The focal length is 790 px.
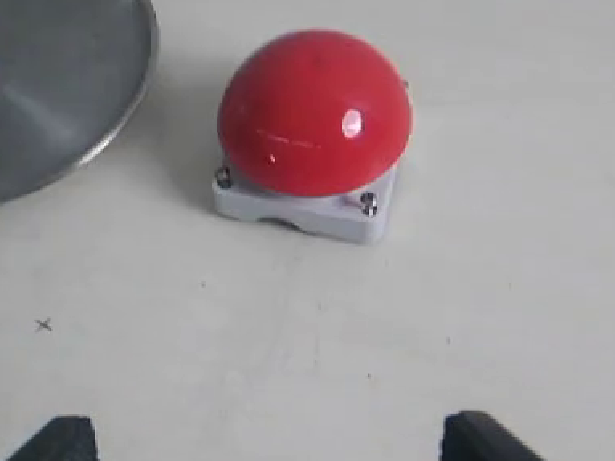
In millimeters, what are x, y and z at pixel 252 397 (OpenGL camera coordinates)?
(-25, -76, -357)

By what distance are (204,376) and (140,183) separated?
0.399ft

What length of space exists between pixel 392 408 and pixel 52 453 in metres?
0.265

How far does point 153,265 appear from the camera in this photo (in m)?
0.399

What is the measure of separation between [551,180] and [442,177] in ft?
0.175

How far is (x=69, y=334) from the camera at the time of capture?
0.381 metres

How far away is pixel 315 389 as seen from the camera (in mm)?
357

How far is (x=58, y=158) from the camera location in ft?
1.430

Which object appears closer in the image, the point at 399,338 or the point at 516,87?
the point at 399,338

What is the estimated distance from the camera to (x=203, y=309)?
0.383 metres

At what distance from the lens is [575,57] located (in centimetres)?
45.2

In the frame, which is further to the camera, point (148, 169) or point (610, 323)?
point (148, 169)

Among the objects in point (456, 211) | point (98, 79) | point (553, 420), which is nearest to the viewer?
point (553, 420)

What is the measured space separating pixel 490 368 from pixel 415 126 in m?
0.143

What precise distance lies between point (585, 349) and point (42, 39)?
362mm

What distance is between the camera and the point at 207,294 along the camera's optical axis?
0.388 metres

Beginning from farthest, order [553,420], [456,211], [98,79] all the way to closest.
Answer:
[98,79] > [456,211] > [553,420]

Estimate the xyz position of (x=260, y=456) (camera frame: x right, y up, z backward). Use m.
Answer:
(-0.020, -0.099, -0.341)

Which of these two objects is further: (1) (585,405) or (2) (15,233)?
(2) (15,233)

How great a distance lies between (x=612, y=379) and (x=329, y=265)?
0.135 m

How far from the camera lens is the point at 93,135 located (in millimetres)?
441

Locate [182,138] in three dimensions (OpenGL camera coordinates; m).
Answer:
(-0.071, 0.052, -0.444)

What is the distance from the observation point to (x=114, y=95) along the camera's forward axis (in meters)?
0.458
